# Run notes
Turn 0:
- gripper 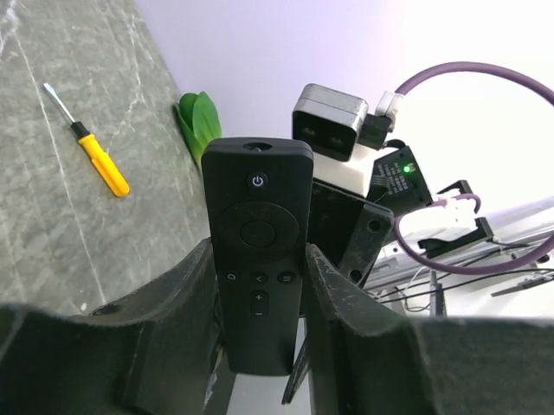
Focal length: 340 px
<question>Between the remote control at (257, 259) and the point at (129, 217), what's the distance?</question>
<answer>The real-world distance between the remote control at (257, 259) and the point at (129, 217) is approximately 34.2 cm.</answer>
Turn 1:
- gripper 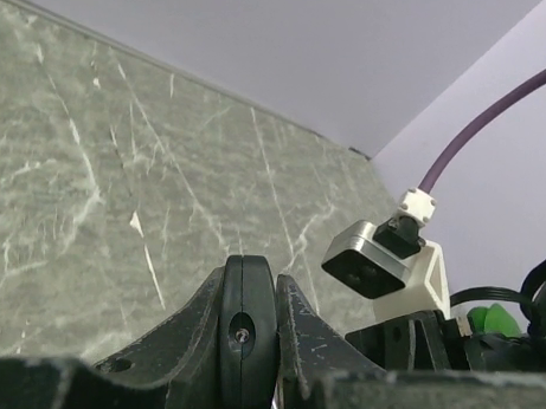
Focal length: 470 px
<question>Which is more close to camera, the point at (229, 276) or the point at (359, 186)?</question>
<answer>Between the point at (229, 276) and the point at (359, 186), the lens is nearest to the point at (229, 276).</answer>
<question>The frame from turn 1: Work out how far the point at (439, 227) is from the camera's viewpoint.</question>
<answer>From the lens, the point at (439, 227) is about 87.5 cm away.</answer>
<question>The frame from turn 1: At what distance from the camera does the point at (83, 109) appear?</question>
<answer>The estimated depth of the point at (83, 109) from the camera is 46.2 cm.</answer>
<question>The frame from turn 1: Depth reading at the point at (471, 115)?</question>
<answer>The distance between the camera and the point at (471, 115) comes out to 87.2 cm.</answer>
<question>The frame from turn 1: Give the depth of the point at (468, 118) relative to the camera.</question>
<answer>The distance between the camera and the point at (468, 118) comes out to 87.5 cm.</answer>
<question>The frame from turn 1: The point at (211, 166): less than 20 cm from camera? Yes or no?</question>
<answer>No</answer>
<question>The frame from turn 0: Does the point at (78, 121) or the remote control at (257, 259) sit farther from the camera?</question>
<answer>When the point at (78, 121) and the remote control at (257, 259) are compared by camera distance, the farther is the point at (78, 121).</answer>
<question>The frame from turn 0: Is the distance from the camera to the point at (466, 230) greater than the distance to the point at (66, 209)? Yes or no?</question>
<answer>Yes</answer>
